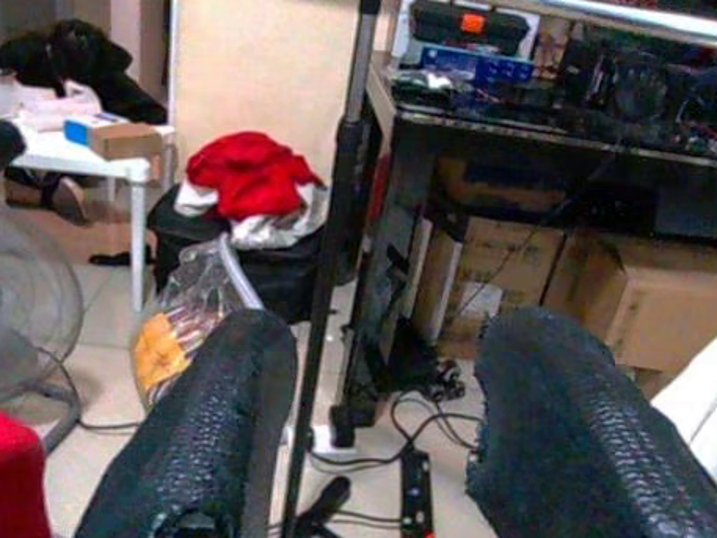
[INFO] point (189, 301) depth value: 131.8 cm
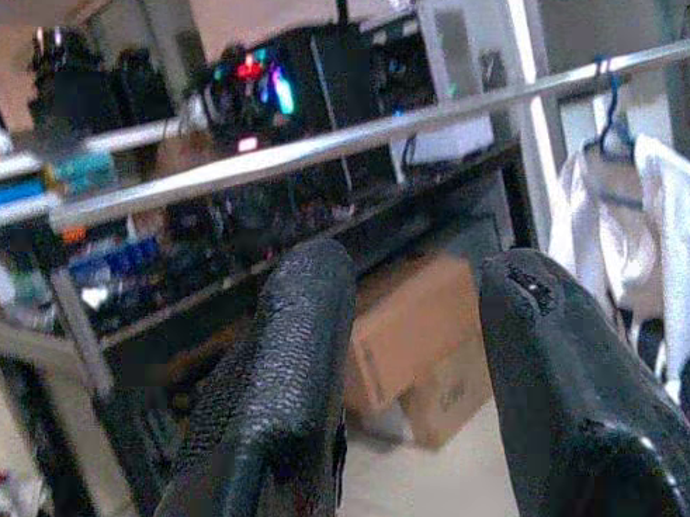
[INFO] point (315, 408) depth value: 6.4 cm
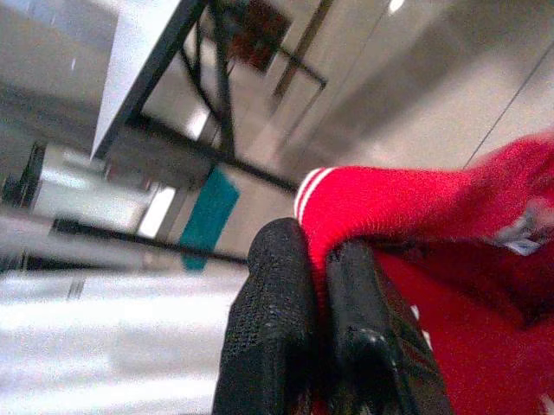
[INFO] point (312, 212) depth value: 8.2 cm
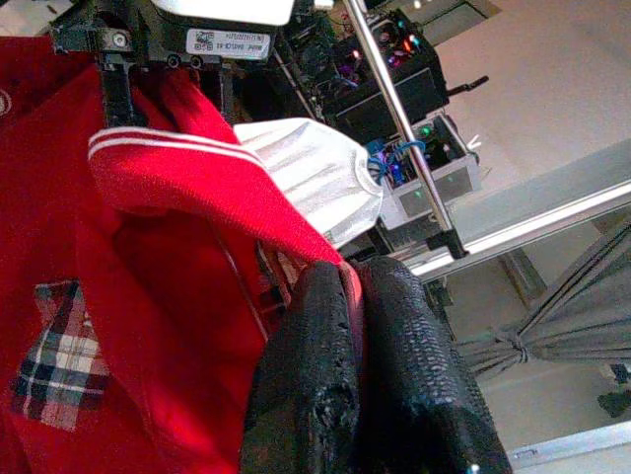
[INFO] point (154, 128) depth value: 17.2 cm
